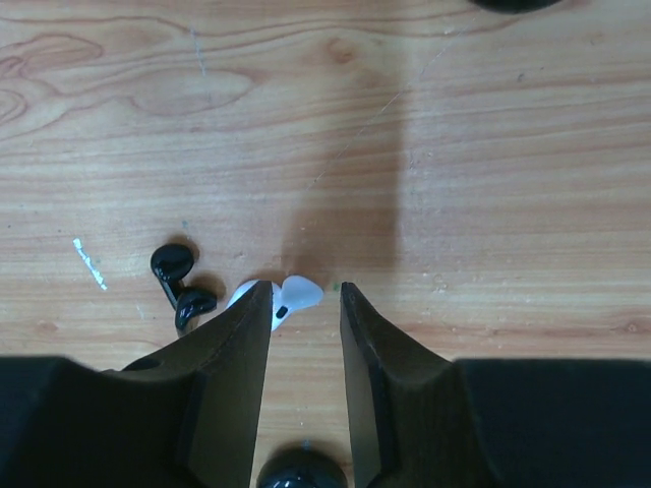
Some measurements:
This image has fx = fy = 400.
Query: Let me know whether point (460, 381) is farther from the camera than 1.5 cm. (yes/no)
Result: Yes.
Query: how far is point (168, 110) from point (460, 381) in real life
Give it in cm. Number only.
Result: 13.8
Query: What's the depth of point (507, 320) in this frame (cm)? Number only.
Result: 16.6
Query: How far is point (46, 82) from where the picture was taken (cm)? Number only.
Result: 14.0
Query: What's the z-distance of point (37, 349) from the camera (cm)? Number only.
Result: 19.8
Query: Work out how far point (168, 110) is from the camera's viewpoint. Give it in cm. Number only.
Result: 14.0
